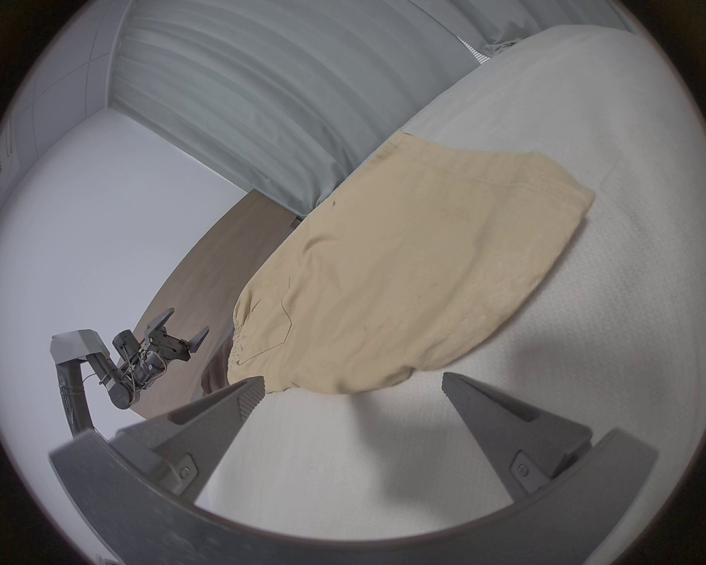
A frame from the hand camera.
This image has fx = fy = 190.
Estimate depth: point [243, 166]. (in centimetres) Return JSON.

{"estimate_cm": 109.9}

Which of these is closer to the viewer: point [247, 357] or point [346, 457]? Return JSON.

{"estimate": "point [346, 457]"}

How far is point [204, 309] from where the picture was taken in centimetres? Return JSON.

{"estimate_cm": 79.6}

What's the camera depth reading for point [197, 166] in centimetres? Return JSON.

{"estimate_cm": 103.0}

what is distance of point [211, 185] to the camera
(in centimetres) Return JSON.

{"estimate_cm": 107.4}

